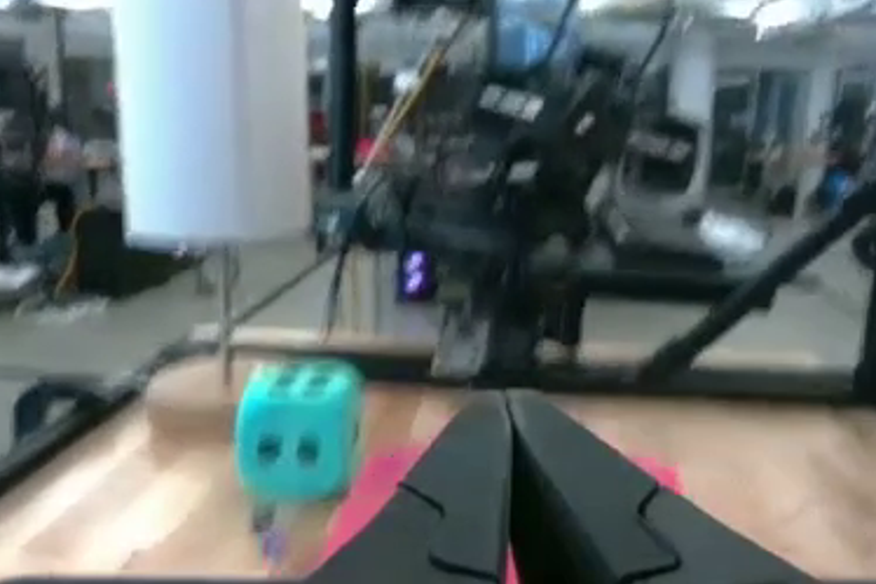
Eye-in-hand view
In the tool frame, what's the up-or-down component of the offset to the teal die at <298, 423> from the tool axis, in m?
Answer:
To line the gripper up with the teal die at <298, 423> in its own frame, it must move 0.217 meters down.
For the teal die at <298, 423>, what's the left/right correction for the gripper, in m?
Answer:
The arm's lateral step to align the jaws with the teal die at <298, 423> is 0.109 meters to the left.
how much further forward from fingertips to the teal die at <298, 423>
Give it in m.
Answer:
Looking down the gripper's axis, the fingertips are behind the teal die at <298, 423> by 0.371 meters.
